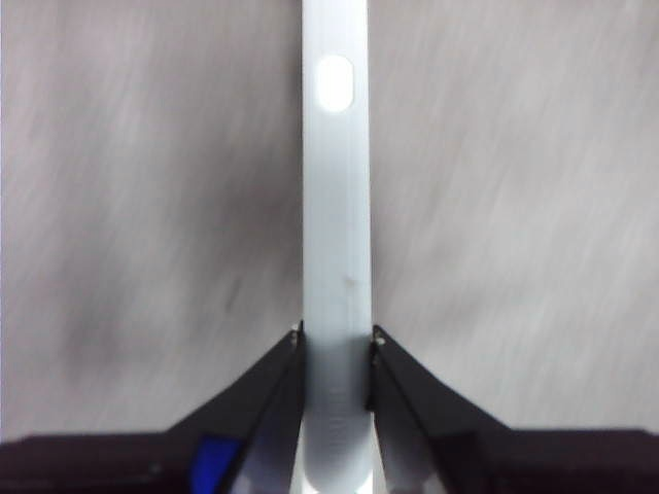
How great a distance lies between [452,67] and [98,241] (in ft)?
0.695

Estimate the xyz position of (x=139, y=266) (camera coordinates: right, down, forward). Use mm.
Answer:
(-92, 9, 218)

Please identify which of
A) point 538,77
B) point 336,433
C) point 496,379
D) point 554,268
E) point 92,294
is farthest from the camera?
point 538,77

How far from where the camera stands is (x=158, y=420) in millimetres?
203

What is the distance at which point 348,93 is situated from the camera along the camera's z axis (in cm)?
12.1

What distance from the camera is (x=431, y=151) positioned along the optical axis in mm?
257

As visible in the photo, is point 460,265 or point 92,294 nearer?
point 92,294

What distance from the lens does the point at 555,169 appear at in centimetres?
26.7

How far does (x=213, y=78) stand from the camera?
0.812ft

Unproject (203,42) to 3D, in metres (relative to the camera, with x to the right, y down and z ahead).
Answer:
(-0.072, -0.110, 0.251)

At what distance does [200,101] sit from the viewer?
0.243 m

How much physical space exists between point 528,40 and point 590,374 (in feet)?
0.645

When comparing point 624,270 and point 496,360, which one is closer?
point 496,360

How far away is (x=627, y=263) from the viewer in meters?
0.261

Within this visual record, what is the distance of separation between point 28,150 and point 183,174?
0.236 ft

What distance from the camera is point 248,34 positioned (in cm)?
25.7

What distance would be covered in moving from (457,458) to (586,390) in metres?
0.210
